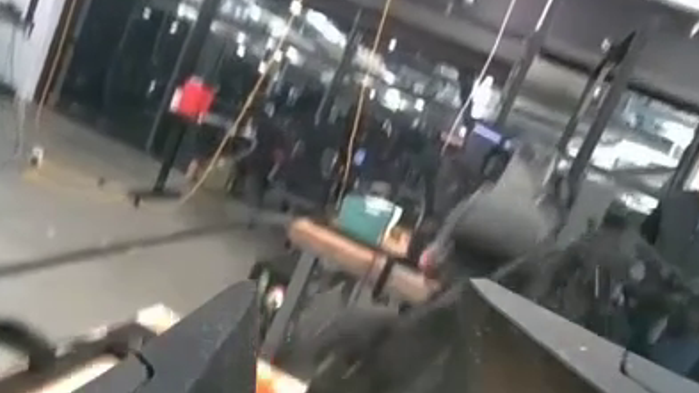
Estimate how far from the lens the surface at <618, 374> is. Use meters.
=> 0.070
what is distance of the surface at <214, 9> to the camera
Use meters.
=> 5.051
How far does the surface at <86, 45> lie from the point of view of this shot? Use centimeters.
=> 537.3
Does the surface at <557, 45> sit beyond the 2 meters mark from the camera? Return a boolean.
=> true
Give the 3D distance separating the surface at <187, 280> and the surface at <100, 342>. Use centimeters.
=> 290.8
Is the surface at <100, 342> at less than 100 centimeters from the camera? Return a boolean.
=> true
